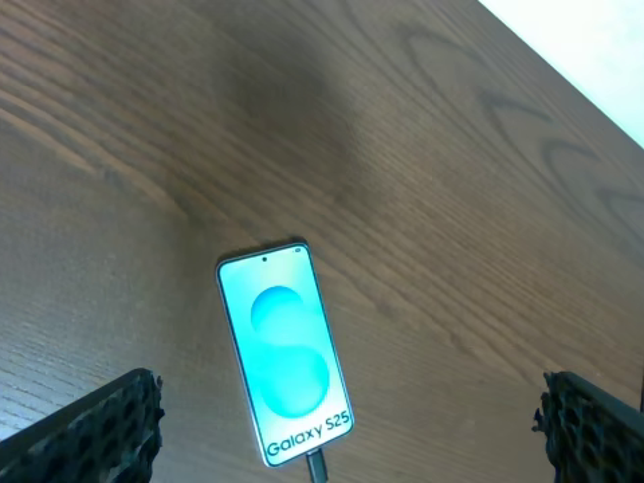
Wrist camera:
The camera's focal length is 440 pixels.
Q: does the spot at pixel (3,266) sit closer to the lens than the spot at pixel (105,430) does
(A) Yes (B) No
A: B
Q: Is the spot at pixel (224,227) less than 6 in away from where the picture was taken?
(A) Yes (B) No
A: B
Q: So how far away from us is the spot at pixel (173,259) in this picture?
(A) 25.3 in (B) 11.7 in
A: B
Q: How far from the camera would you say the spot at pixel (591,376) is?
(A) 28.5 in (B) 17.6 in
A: B
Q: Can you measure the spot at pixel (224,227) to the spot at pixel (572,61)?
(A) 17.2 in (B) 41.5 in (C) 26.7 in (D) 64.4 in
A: A
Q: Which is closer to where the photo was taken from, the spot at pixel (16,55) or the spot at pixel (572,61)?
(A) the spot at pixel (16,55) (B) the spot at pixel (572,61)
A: A
